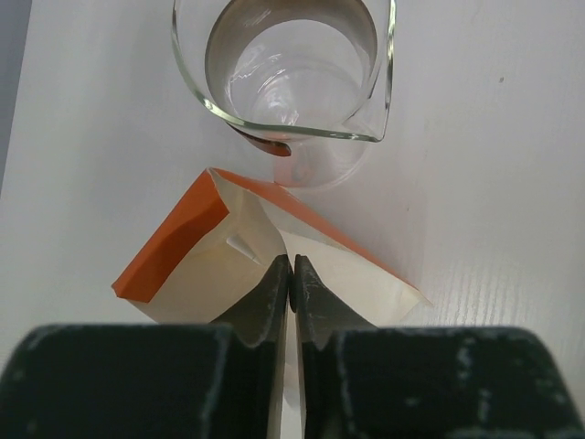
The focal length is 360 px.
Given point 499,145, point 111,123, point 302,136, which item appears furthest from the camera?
point 111,123

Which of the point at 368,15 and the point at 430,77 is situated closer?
the point at 368,15

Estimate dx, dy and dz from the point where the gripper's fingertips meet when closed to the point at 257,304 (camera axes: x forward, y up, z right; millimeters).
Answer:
(-54, -4, -8)

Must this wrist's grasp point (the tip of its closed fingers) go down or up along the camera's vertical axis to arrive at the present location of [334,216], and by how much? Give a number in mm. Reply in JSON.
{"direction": "up", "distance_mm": 22}

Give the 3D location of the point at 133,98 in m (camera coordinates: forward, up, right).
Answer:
(0.253, 0.089, -0.116)

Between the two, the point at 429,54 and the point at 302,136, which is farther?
the point at 429,54

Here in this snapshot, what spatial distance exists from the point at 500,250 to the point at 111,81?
0.29 metres

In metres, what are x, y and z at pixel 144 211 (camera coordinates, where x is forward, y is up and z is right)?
(0.254, 0.008, -0.107)

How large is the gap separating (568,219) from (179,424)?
26.8 cm

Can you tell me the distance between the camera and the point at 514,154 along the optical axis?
0.23 m

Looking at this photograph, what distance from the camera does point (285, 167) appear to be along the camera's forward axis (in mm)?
240

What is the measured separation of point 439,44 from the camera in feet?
0.76

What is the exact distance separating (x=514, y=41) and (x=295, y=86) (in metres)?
0.14

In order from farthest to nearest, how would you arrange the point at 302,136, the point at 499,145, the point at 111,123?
the point at 111,123, the point at 499,145, the point at 302,136

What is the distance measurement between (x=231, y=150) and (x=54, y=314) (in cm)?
17.8

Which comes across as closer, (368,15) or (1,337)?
(368,15)

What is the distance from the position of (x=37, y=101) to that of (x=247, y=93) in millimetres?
158

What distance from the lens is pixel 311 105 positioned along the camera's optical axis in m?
0.24

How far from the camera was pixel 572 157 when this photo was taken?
22.4 cm

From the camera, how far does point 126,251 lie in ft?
0.84

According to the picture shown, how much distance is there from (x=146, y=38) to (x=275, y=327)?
0.25 meters

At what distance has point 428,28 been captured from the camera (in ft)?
0.76

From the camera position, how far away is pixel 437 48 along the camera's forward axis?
231 mm

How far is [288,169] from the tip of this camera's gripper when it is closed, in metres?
0.10

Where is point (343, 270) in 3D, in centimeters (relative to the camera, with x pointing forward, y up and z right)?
(22.4, -3.0, 3.0)

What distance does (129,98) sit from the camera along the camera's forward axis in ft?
0.83

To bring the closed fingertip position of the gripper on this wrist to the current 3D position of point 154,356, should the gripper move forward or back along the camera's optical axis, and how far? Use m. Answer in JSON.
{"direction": "back", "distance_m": 0.116}
